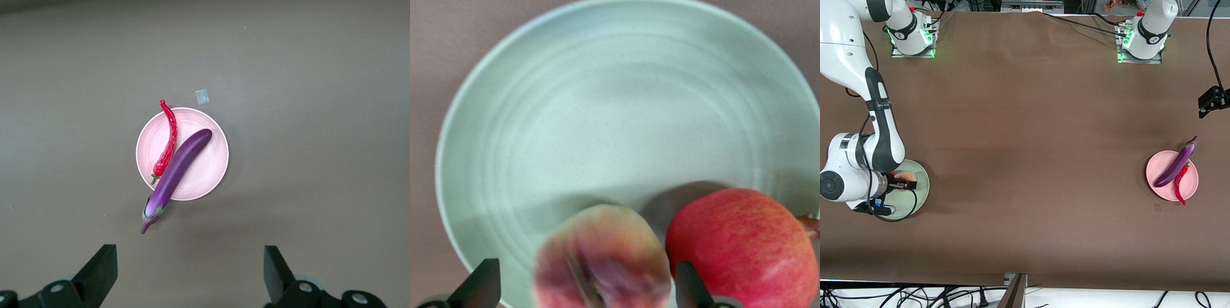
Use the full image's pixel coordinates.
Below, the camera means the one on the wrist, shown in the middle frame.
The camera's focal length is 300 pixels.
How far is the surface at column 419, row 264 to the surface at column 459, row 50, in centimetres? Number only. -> 15.8
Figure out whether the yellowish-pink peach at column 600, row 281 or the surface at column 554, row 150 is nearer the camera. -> yellowish-pink peach at column 600, row 281
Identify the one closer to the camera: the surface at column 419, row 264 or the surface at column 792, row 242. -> surface at column 792, row 242
